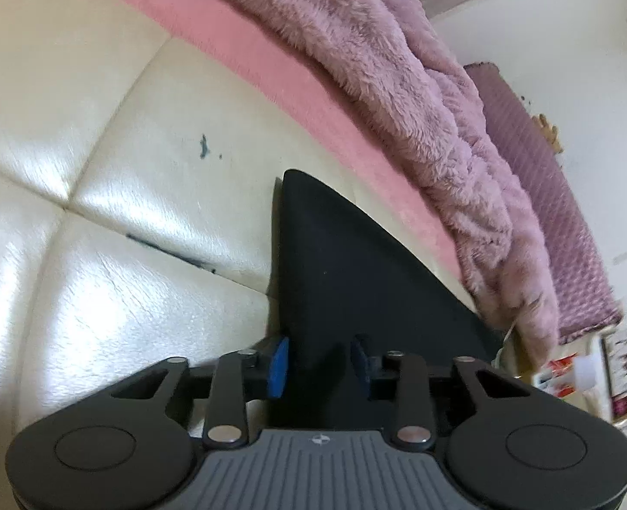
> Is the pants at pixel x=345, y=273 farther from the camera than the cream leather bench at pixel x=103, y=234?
yes
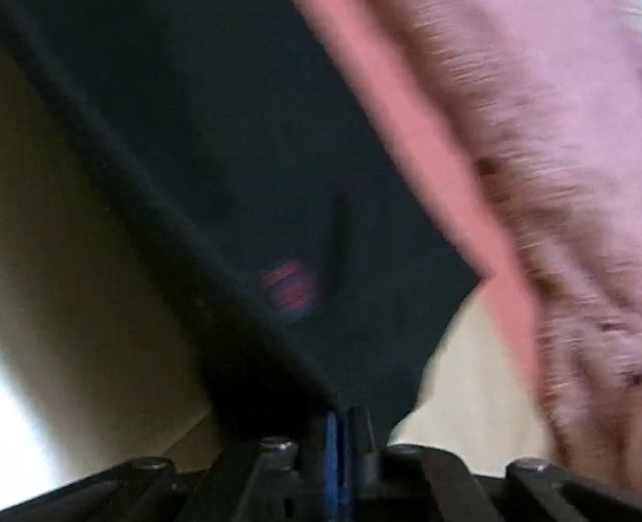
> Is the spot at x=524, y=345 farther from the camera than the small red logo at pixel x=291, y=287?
yes
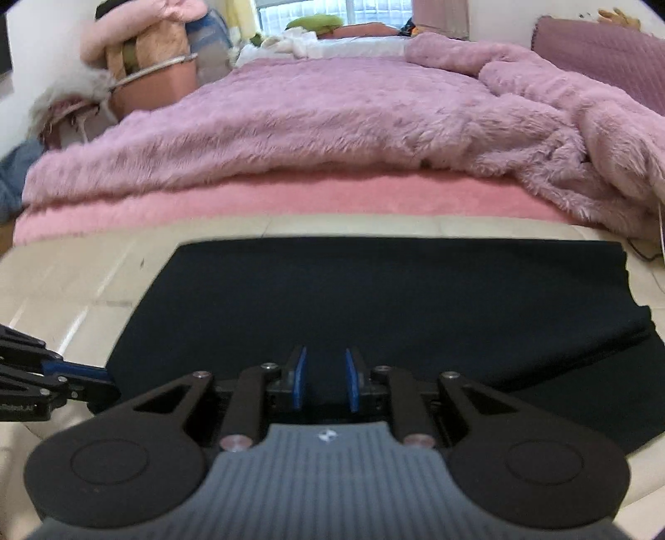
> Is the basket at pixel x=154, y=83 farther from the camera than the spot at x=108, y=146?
yes
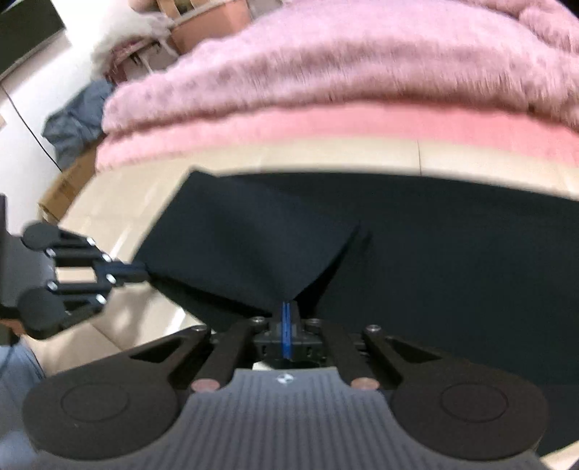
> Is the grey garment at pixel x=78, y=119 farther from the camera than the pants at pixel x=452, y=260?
yes
